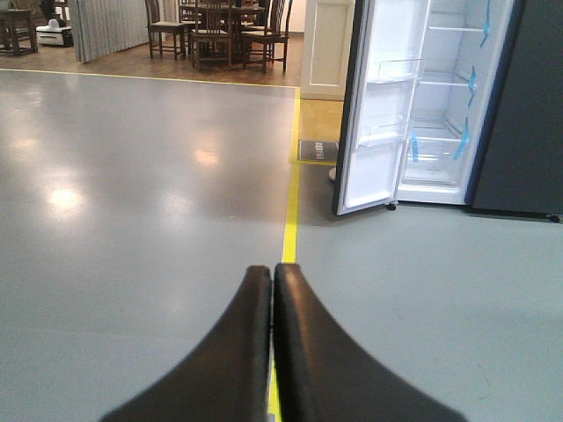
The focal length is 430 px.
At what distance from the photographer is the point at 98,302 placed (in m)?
1.512

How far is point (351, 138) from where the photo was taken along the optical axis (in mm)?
1882

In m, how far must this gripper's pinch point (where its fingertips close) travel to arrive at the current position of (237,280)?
1.568

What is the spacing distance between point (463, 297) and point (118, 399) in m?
1.200

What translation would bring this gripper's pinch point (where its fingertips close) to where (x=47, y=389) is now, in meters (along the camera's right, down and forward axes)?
(-0.601, 0.503, 1.062)

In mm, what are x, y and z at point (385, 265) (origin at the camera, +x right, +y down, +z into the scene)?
(467, 299, 1778)

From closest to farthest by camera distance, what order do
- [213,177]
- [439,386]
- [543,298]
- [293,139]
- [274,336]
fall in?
[274,336], [439,386], [543,298], [213,177], [293,139]

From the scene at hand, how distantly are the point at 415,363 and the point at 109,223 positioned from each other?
4.670 feet

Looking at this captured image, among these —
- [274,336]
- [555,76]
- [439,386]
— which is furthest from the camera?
[555,76]

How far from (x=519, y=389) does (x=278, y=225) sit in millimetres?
1130

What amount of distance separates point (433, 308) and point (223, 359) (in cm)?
161.9

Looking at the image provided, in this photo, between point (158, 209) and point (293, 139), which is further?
point (293, 139)

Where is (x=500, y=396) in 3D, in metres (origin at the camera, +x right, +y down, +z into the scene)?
(0.629, 0.565, 1.204)

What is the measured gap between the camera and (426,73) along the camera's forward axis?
8.034 feet

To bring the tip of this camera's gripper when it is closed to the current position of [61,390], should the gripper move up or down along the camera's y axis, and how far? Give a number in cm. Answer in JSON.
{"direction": "down", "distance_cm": 50.5}

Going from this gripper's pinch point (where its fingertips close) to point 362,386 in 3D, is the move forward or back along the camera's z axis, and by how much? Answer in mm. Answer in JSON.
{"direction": "back", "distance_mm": 56}

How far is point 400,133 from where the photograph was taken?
2015mm

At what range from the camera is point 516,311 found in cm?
153.5

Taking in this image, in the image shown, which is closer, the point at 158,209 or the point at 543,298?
the point at 543,298

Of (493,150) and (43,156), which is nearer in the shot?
(493,150)

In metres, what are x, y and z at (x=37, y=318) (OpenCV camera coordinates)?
(-0.761, 0.415, 1.431)

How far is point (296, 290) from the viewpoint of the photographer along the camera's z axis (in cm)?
10.1

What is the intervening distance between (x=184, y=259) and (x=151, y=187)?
0.755 m

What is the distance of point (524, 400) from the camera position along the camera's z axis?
1.194m

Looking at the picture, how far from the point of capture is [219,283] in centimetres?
163.2

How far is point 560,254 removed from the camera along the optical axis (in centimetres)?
188.9

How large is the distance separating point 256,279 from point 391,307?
153.3cm
